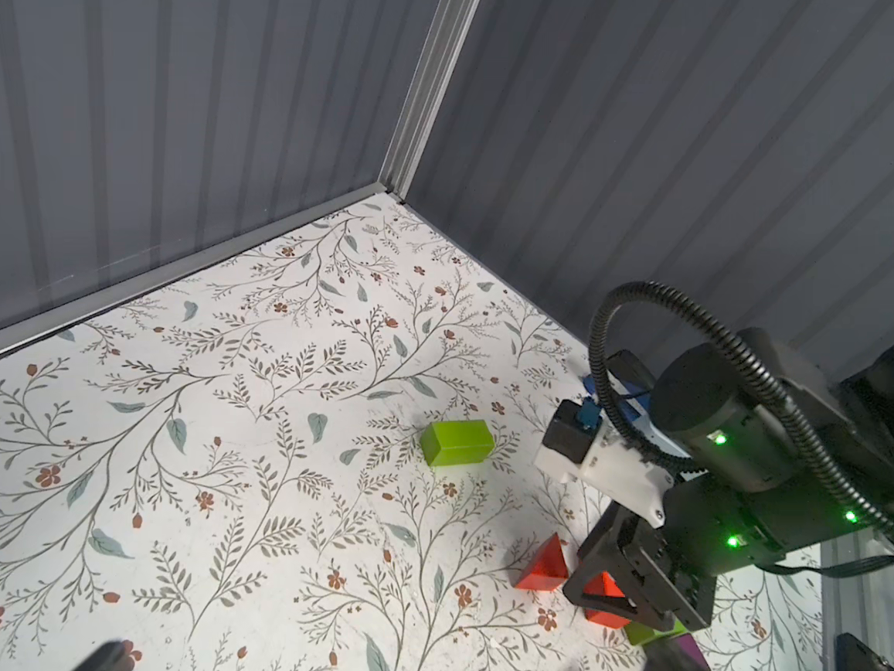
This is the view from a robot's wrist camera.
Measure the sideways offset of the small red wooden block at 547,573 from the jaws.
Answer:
5.3 inches to the right
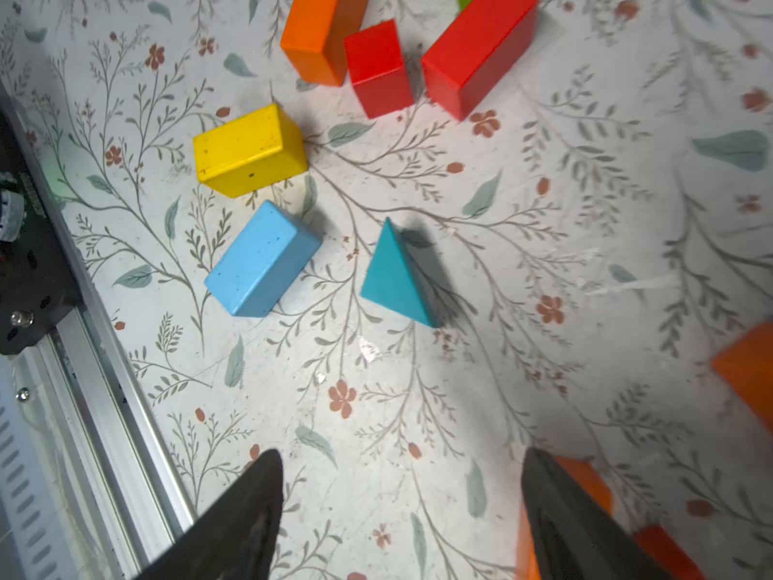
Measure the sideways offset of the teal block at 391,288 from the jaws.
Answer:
0.4 inches to the left
